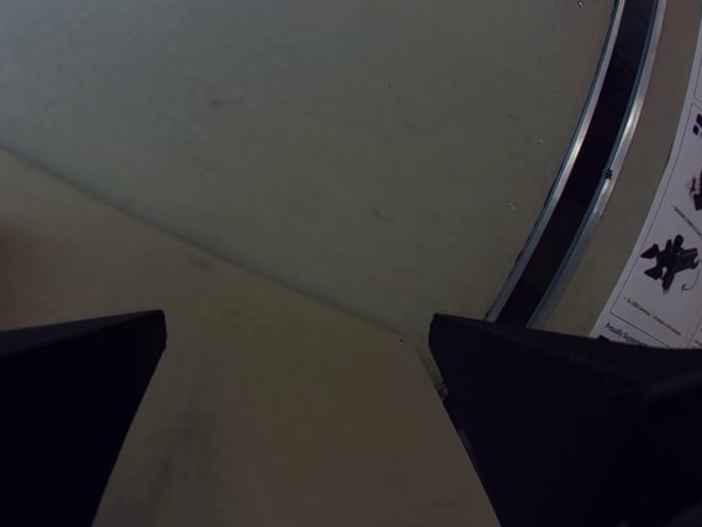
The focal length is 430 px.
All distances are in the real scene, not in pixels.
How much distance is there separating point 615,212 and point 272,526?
66.7 cm

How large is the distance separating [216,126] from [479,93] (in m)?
0.361

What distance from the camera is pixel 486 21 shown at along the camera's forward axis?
505 millimetres

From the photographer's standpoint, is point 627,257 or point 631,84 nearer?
point 631,84

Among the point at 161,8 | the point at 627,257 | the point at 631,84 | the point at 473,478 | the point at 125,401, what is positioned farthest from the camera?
the point at 627,257

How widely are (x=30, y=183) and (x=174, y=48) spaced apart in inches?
10.19

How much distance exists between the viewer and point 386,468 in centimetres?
31.1

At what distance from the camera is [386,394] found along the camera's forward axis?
0.426 meters

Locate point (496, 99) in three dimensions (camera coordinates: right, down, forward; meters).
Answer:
(0.211, -0.224, 0.542)

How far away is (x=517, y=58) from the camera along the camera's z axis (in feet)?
1.731

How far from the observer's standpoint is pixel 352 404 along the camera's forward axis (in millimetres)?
377

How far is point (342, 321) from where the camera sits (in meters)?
0.547

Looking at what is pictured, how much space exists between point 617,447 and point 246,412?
0.281m

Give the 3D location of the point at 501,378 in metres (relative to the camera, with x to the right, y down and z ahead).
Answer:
(0.032, 0.025, 0.085)

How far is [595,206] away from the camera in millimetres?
595

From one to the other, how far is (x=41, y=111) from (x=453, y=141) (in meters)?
0.593

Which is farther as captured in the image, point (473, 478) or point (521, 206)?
point (521, 206)

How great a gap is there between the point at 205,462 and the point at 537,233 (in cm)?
55.3

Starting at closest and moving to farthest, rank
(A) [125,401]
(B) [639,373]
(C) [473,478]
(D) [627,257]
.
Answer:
1. (B) [639,373]
2. (A) [125,401]
3. (C) [473,478]
4. (D) [627,257]

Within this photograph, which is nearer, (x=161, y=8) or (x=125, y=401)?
(x=125, y=401)

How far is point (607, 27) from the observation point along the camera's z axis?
0.524m

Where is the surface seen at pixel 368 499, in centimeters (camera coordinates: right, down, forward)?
(1.7, 16.8, 26.8)

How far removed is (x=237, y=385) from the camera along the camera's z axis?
1.045 feet
